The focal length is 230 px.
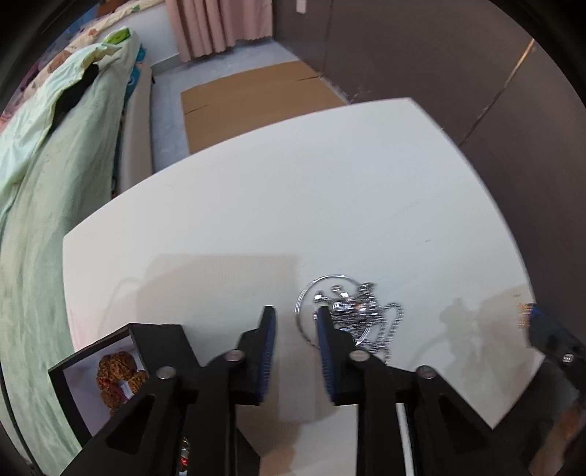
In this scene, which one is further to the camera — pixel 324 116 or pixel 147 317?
pixel 324 116

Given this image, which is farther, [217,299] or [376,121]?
[376,121]

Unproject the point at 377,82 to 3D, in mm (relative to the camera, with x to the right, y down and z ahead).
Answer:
(299, -623, 600)

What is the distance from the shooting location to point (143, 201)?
6.44 inches

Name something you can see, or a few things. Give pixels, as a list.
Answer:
- black jewelry box [92,369]

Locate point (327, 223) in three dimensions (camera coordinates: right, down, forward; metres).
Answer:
(0.024, -0.023, 0.161)

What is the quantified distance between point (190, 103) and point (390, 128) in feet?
3.47

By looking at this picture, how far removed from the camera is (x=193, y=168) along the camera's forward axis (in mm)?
173

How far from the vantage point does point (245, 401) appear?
6.3cm

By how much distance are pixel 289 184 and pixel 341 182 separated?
0.136 ft

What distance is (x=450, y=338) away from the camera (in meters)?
0.14

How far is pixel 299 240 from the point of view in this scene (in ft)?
0.52

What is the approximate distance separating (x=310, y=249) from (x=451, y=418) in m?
0.13

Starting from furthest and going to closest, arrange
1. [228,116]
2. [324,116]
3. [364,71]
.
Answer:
1. [228,116]
2. [364,71]
3. [324,116]

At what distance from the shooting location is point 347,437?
0.385ft

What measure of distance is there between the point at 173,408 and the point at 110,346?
0.07m

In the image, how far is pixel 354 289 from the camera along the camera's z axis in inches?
5.83

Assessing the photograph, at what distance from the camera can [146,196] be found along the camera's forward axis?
165mm
